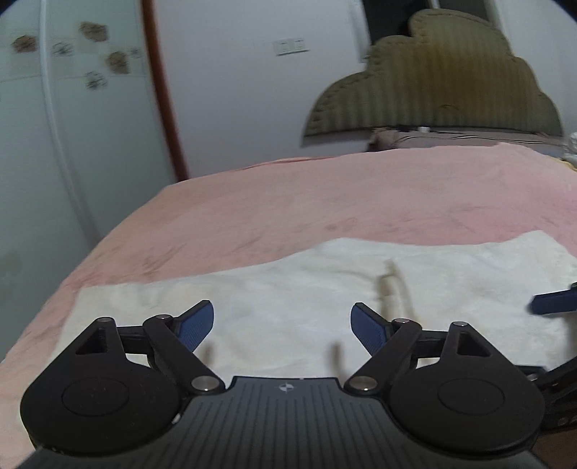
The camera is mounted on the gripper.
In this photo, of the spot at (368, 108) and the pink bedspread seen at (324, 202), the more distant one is the spot at (368, 108).
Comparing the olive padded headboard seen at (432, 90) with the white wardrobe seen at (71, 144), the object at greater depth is the olive padded headboard.
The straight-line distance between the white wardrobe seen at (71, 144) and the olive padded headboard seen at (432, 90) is 6.2 ft.
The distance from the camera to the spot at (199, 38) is 4.2 ft.
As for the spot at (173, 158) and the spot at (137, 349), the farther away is the spot at (173, 158).
